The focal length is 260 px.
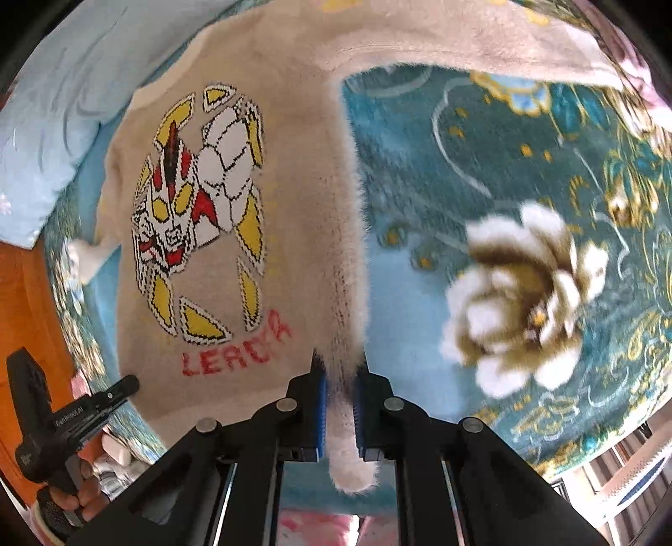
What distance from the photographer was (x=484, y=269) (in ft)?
0.454

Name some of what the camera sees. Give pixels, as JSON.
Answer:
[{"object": "pale blue pillow", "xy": [54, 138]}]

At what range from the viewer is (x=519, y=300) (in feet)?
0.444

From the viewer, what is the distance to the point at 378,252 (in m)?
0.156

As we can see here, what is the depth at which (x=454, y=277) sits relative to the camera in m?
0.143

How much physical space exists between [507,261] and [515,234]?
0.017m

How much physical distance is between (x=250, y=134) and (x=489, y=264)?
171 mm

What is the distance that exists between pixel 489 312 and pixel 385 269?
0.243ft

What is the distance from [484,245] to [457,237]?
18 mm

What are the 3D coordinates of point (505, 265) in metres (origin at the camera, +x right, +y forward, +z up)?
(0.105, 0.134, 0.013)

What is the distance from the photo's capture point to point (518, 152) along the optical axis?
12.1cm

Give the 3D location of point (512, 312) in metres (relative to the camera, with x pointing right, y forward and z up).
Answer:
(0.115, 0.139, -0.017)

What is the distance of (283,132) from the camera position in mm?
136

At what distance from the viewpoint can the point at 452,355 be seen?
0.155 meters

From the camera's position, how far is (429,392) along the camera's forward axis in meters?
0.166
